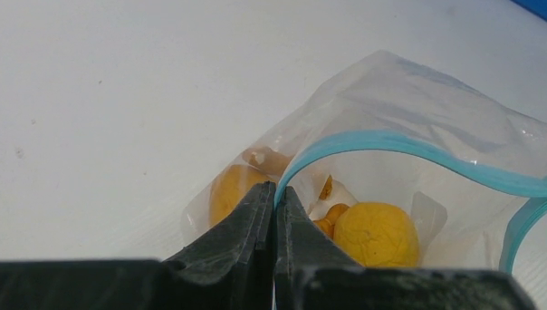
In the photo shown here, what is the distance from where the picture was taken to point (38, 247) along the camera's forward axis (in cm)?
34.6

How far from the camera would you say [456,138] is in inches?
14.34

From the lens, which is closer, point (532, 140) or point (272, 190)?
point (272, 190)

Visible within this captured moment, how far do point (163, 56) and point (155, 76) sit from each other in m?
0.029

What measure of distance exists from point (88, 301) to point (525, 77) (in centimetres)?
50.2

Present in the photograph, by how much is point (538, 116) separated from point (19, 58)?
22.32 inches

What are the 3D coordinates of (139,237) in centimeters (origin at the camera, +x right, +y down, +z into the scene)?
(-11.7, 7.2, 34.9)

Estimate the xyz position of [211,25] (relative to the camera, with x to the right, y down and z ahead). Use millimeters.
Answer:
(-73, -152, 463)

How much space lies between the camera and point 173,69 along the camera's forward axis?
1.422 feet

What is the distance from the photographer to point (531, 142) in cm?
37.5

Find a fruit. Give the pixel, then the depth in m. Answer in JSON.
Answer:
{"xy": [375, 234], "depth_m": 0.252}

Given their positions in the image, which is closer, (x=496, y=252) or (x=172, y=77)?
(x=496, y=252)

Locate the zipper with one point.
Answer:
(407, 148)

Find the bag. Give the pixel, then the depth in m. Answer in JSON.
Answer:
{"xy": [436, 121], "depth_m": 0.379}

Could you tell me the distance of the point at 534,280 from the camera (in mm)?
326

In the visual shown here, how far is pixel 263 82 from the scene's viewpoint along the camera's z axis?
0.424 m

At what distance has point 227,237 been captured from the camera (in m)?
0.094

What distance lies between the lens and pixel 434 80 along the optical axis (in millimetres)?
418

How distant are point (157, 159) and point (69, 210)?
0.290 ft

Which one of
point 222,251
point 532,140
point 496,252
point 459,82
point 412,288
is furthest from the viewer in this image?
point 459,82
